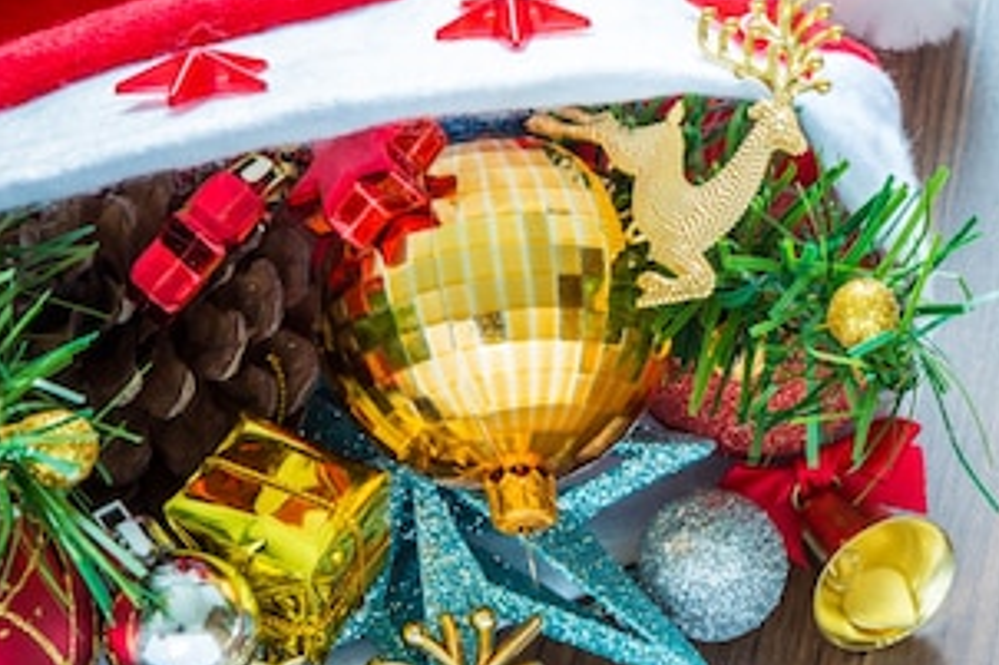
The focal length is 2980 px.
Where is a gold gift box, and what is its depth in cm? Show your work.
Location: (289, 531)
Endpoints: (226, 438), (345, 620)
Size in pixels = √((345 - 226)² + (620 - 438)²) = 217 px
Physical size ≈ 4.0 cm
Distance from the camera = focal length × physical size / size in pixels = 2980 × 4.0 / 217 = 54.9 cm
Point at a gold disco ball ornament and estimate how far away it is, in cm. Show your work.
Location: (494, 329)
Endpoints: (497, 527), (504, 140)
Size in pixels = √((504 - 497)² + (527 - 140)²) = 387 px
Physical size ≈ 6.9 cm
Distance from the camera = focal length × physical size / size in pixels = 2980 × 6.9 / 387 = 53.1 cm
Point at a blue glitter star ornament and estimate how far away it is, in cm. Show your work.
Location: (521, 564)
Endpoints: (305, 431), (702, 656)
Size in pixels = √((702 - 305)² + (656 - 431)²) = 456 px
Physical size ≈ 8.9 cm
Distance from the camera = focal length × physical size / size in pixels = 2980 × 8.9 / 456 = 58.2 cm
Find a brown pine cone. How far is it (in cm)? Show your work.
Location: (186, 345)
Endpoints: (160, 511), (196, 170)
Size in pixels = √((196 - 160)² + (511 - 170)²) = 343 px
Physical size ≈ 6.2 cm
Distance from the camera = focal length × physical size / size in pixels = 2980 × 6.2 / 343 = 53.9 cm
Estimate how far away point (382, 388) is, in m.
0.541
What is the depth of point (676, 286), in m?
0.532
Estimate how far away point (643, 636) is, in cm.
58.3
